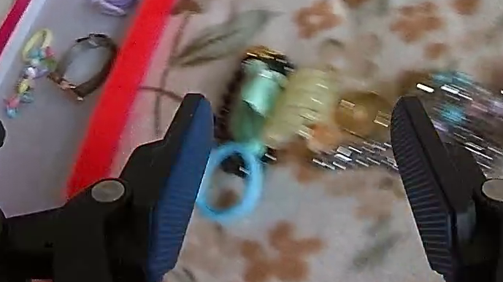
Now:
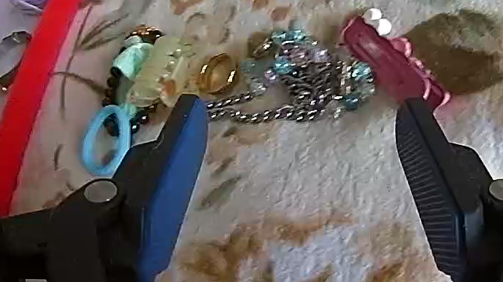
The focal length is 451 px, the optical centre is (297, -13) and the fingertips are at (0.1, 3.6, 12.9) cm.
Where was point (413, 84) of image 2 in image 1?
out of view
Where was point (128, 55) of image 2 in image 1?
[258, 88]
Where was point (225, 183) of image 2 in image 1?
[383, 241]
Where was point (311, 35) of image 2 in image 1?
[476, 79]
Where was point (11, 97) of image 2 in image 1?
[91, 110]
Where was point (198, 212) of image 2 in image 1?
[350, 272]
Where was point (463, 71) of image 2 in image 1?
out of view
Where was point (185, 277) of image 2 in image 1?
out of view
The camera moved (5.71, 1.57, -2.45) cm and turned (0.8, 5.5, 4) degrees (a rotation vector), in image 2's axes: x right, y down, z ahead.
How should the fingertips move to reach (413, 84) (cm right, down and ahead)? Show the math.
Match in image 1: out of view, so can't triangulate
Depth ≈ 16.7 cm
Right of the camera ≈ 4.5 cm
Down from the camera ≈ 3.8 cm
Offset = (right, down, depth) - fingertips = (4.5, 3.8, 16.7) - (0.1, 3.6, 12.9) = (4.4, 0.2, 3.8) cm
Would closing now pinch that exact spot? no
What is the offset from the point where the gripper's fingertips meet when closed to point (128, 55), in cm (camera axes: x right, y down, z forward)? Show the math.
Match in image 1: (258, 88)
Lens distortion: too large to triangulate
Depth ≈ 23.4 cm
Right of the camera ≈ -9.3 cm
Down from the camera ≈ 3.8 cm
Offset = (right, down, depth) - fingertips = (-9.3, 3.8, 23.4) - (0.1, 3.6, 12.9) = (-9.4, 0.2, 10.5) cm
Would closing now pinch that exact spot? no
